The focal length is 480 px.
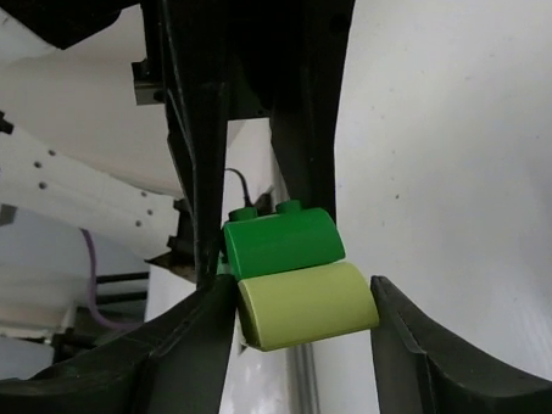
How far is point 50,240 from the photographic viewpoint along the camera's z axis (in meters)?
2.734

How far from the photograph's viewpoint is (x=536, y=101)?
1.072 ft

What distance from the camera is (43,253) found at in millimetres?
2728

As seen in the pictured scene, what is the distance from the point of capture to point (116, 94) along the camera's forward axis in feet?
2.527

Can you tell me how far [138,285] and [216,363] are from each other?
1.619m

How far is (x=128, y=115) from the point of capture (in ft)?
2.637

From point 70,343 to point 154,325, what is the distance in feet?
7.574

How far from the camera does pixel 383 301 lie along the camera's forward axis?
0.116 meters

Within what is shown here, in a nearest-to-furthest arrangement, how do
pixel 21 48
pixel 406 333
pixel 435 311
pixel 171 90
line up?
1. pixel 406 333
2. pixel 171 90
3. pixel 21 48
4. pixel 435 311

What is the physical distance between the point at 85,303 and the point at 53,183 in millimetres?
2696

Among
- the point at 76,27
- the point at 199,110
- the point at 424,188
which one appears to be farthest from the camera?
the point at 424,188

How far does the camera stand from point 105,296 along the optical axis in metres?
1.600

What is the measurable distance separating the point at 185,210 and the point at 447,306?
1.069 ft

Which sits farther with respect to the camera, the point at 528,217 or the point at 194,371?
the point at 528,217

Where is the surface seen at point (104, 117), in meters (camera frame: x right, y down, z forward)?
(-0.276, -0.144, 0.804)

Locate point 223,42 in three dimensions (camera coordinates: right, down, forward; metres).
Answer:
(-0.015, -0.049, 0.146)

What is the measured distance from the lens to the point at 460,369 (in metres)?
0.073

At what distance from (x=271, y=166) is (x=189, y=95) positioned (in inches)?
21.55

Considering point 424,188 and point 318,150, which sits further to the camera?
point 424,188

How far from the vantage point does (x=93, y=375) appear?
0.237 feet

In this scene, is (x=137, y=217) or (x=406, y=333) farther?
(x=137, y=217)

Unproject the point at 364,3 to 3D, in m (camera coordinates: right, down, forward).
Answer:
(0.111, -0.255, 0.595)

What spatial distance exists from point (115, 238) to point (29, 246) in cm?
245.4
